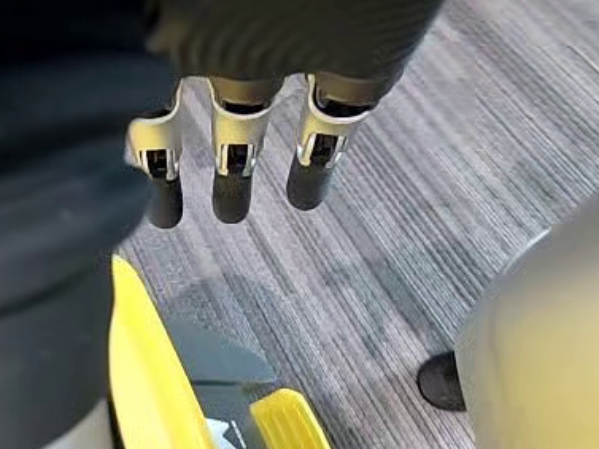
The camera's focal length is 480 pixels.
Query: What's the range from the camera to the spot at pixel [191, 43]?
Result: 6.5cm.
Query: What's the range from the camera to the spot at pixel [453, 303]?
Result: 58.7cm.
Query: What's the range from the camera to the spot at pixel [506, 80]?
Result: 65.8cm.
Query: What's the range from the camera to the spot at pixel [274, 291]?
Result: 63.3cm.
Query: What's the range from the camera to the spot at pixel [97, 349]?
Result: 5.8cm.
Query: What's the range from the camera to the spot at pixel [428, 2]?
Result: 7.2cm.
